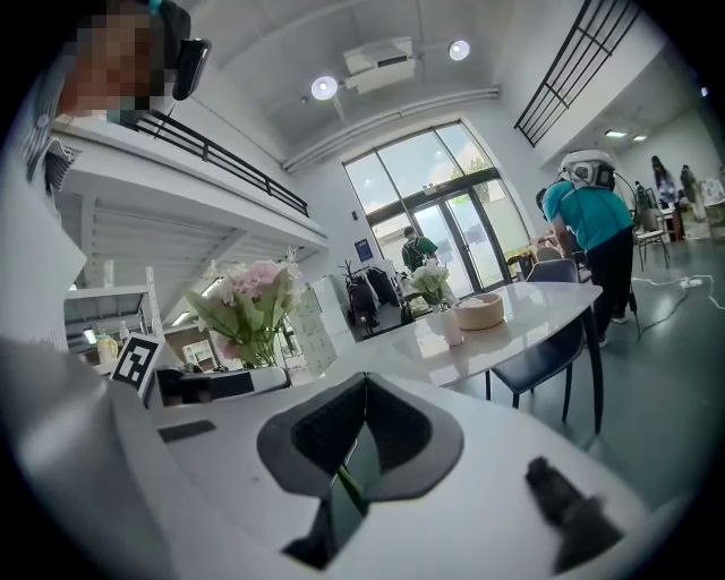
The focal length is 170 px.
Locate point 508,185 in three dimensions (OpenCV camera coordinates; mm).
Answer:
(3506, -2602, 3149)

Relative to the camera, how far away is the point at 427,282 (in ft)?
1.913

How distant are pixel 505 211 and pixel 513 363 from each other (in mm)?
4491

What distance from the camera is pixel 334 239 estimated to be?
3884mm

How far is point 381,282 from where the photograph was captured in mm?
3418

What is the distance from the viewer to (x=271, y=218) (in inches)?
87.68

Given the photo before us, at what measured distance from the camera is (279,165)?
3.513 metres

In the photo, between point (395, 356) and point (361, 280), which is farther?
point (361, 280)

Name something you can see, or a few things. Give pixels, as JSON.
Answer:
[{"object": "dark chair", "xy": [544, 351]}]

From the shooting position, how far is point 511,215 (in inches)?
131.53

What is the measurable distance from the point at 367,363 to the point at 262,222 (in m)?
2.285

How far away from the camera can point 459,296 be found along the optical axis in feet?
11.969

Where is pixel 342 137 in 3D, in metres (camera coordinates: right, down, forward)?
(-0.596, -3.718, 3.358)

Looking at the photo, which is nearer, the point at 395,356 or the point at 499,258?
the point at 395,356

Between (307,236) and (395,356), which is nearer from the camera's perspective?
(395,356)

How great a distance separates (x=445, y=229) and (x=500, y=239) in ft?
4.596

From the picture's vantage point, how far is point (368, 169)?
3.929 meters

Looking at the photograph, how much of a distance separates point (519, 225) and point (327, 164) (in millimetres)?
5165
